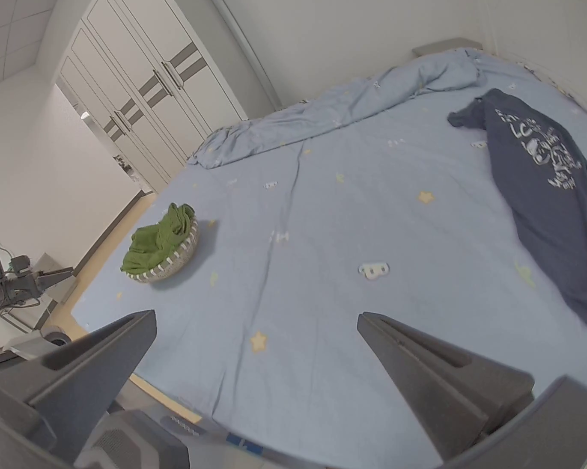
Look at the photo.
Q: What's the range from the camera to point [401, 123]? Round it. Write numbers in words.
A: Twenty-five inches.
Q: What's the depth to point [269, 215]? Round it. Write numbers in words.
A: Twenty-four inches.
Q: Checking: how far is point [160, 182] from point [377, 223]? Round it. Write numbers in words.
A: Ninety-four inches.
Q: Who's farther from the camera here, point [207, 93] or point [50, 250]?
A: Point [50, 250].
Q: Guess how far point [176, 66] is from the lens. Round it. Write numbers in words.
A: Forty-four inches.
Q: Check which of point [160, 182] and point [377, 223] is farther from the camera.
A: Point [160, 182].
